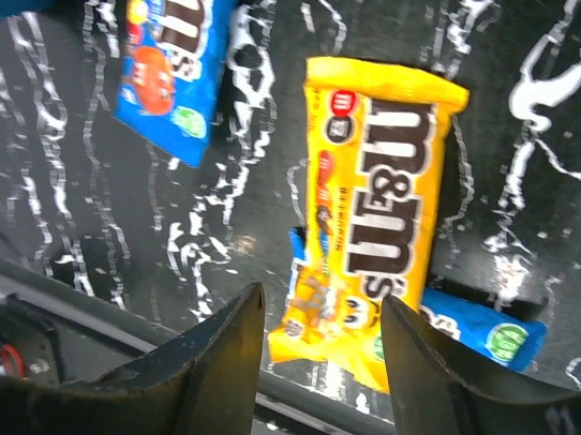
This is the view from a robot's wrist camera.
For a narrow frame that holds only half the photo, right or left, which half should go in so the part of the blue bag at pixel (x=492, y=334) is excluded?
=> left
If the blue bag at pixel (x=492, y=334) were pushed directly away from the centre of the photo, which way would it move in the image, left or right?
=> right
